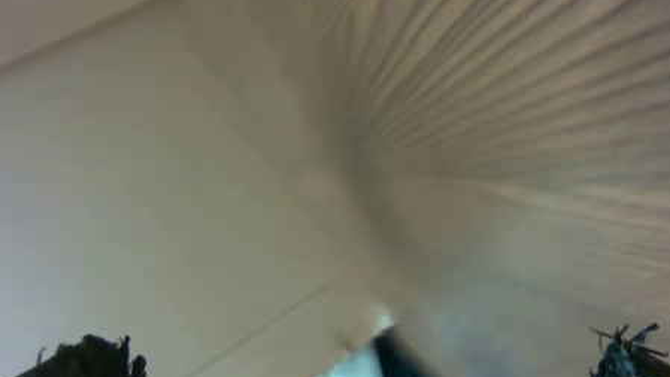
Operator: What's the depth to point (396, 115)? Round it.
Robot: About 31 cm.
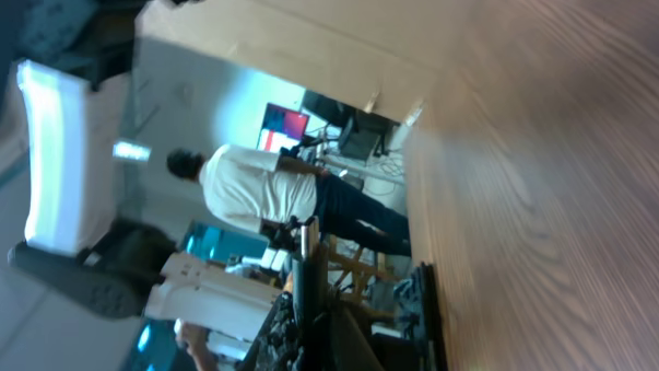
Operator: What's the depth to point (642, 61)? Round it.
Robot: About 30 cm.
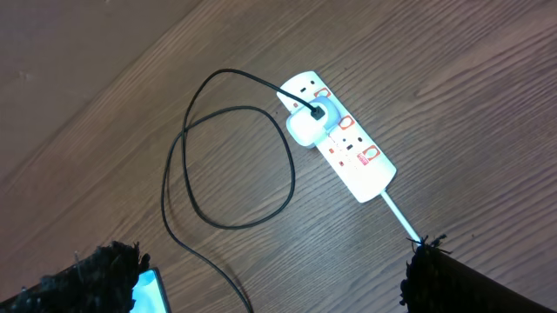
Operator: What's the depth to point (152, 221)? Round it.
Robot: About 50 cm.
